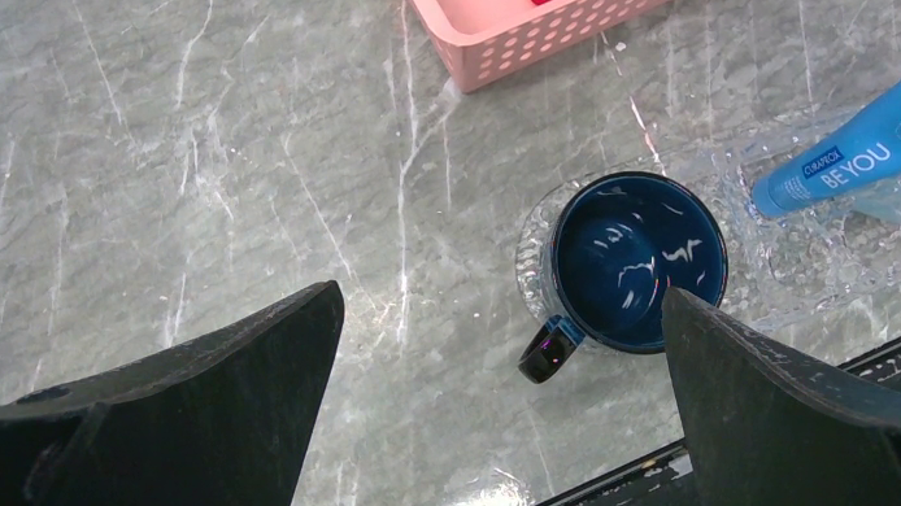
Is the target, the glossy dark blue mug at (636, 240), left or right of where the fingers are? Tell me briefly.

Right, no doubt.

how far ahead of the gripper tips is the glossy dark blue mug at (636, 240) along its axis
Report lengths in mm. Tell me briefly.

About 130 millimeters.

